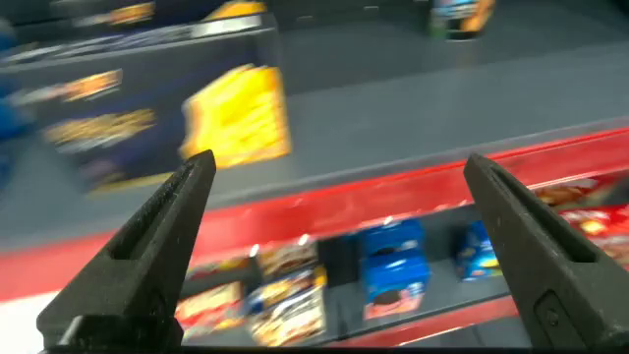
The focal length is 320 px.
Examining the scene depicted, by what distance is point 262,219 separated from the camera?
0.740ft

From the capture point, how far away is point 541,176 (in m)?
0.26

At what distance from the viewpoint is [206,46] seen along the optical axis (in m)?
0.18

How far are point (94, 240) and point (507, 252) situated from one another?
0.788ft

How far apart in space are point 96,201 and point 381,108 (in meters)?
0.24

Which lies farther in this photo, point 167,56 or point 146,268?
point 167,56

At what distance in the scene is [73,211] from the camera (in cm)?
22.4

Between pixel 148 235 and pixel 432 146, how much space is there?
22.7 centimetres

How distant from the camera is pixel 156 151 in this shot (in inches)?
8.63

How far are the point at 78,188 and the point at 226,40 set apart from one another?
0.17m

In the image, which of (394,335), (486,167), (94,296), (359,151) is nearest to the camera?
(94,296)

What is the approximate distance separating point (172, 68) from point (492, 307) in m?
0.63

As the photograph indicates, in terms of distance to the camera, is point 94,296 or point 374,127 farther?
point 374,127

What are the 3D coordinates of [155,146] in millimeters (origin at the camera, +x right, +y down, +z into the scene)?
(-106, -24, 216)

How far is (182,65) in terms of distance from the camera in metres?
0.18

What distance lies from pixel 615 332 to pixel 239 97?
0.630 feet

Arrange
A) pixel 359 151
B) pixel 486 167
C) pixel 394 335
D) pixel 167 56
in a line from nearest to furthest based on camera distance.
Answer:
1. pixel 486 167
2. pixel 167 56
3. pixel 359 151
4. pixel 394 335

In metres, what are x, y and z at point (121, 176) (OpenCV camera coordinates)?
(-0.139, -0.004, 0.231)

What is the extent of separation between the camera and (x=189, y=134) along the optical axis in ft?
0.70

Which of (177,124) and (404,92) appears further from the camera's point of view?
(404,92)

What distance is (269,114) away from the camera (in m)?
0.21

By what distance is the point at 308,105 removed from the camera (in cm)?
29.7

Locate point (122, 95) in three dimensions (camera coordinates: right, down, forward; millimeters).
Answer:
(-114, -51, 190)
